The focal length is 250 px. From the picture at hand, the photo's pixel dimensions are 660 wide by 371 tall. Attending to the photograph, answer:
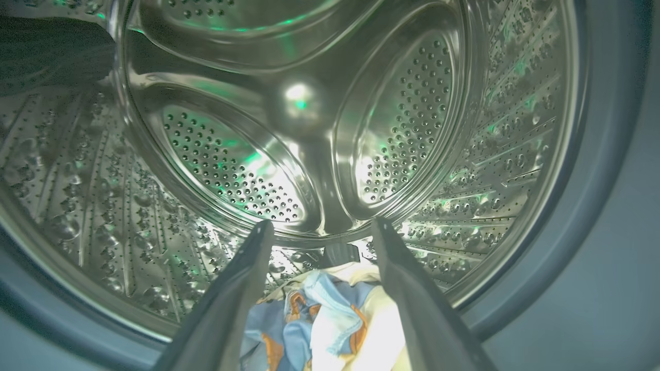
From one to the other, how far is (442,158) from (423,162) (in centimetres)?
2.8

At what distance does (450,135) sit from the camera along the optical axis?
1.193 feet

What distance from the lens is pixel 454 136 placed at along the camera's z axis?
36.0cm

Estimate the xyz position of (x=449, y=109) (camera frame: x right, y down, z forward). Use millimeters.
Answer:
(168, -99, 355)

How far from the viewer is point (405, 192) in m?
0.41

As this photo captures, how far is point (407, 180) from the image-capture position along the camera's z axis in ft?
1.32

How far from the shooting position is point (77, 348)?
14.3 cm

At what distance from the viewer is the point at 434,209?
35.3 cm

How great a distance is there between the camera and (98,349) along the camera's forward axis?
15.1 centimetres

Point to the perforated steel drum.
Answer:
(232,169)

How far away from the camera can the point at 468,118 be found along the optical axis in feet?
1.11

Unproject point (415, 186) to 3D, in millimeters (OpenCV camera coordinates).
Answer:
(135, 11, 399)
